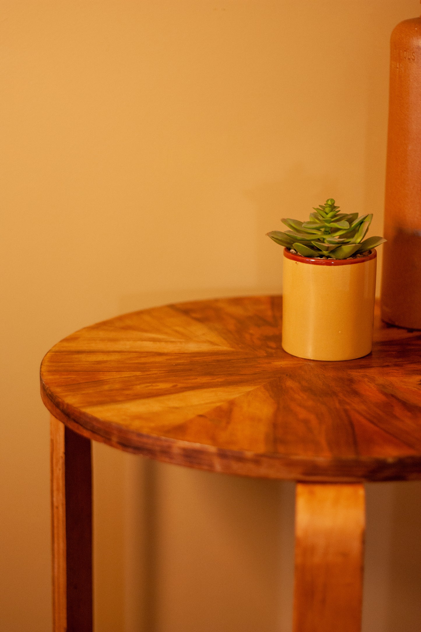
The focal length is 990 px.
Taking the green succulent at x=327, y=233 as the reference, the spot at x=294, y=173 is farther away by 22.8 centimetres.
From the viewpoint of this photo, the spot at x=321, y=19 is 104.8 centimetres away.
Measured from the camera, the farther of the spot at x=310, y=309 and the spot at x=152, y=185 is the spot at x=152, y=185.
